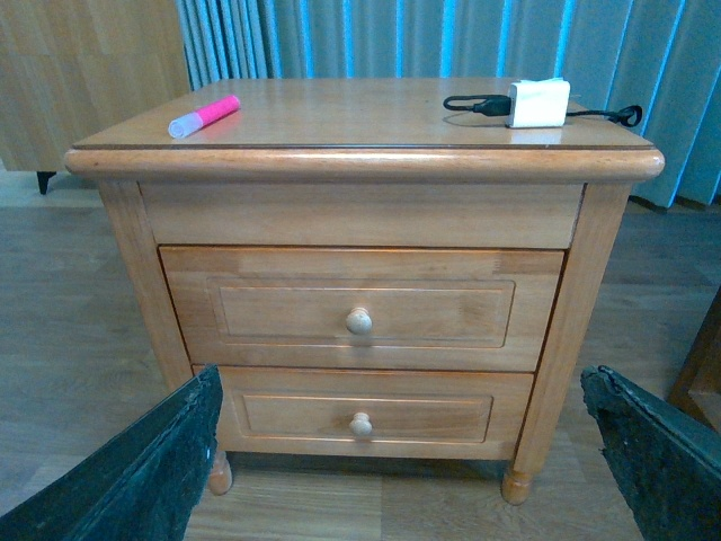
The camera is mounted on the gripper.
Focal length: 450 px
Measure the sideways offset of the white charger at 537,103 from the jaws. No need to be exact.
14 cm right.

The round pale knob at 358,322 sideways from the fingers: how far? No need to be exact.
1 cm left.

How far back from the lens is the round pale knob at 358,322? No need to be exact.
Approximately 43 cm.

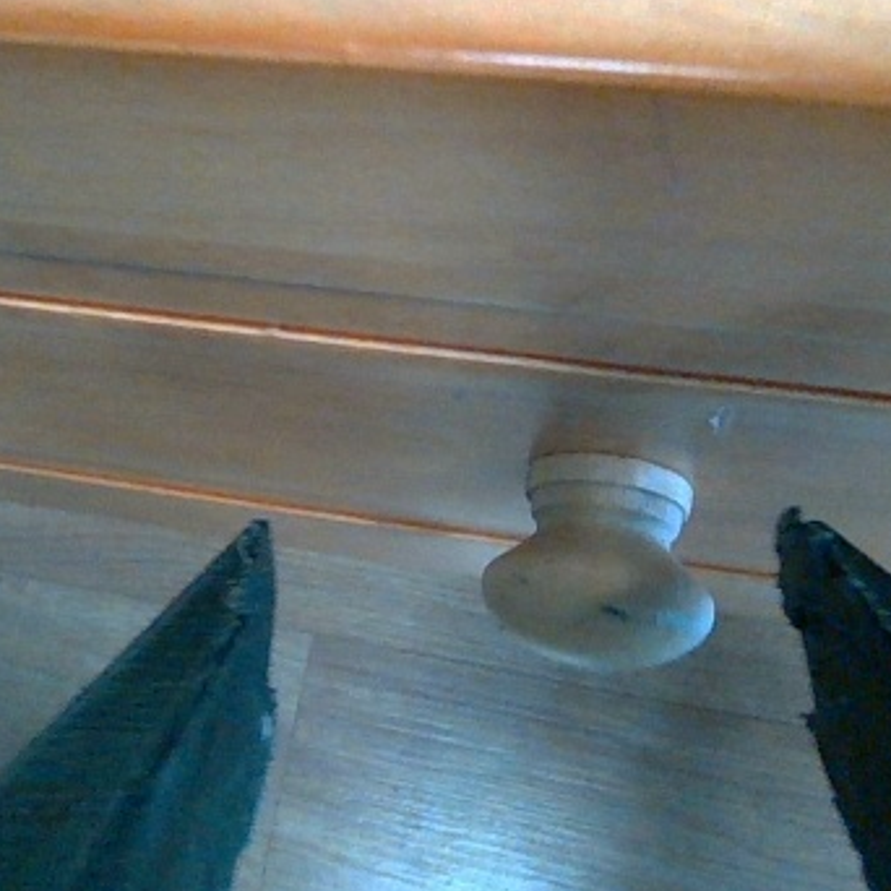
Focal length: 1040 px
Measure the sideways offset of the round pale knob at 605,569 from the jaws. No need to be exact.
1 cm right.

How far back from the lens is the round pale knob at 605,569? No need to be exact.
Approximately 10 cm.

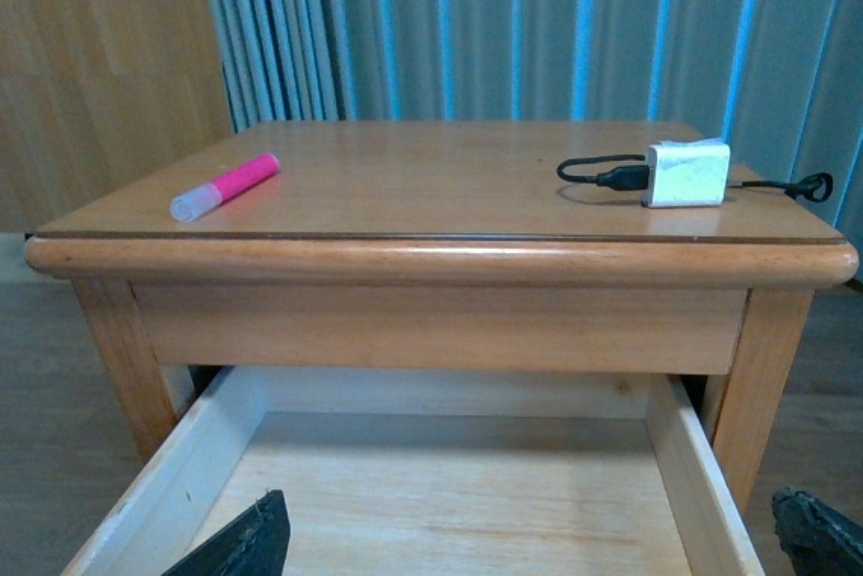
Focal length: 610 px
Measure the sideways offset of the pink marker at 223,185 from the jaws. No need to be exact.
18 cm left.

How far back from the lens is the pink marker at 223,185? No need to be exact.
Approximately 40 cm.

